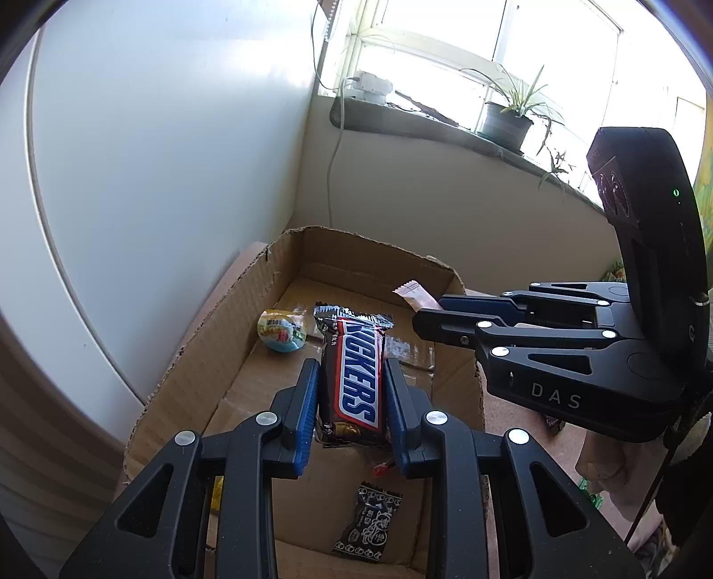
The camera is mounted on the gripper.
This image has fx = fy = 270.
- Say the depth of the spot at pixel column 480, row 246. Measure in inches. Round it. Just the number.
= 28
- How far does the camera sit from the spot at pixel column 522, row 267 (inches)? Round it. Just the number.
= 30
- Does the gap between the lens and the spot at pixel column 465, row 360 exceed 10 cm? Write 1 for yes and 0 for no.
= 1
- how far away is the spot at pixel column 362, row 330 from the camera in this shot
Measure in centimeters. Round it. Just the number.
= 12
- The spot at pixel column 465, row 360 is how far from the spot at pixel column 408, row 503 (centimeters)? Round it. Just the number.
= 11
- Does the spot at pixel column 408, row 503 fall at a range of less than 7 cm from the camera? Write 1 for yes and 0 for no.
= 0
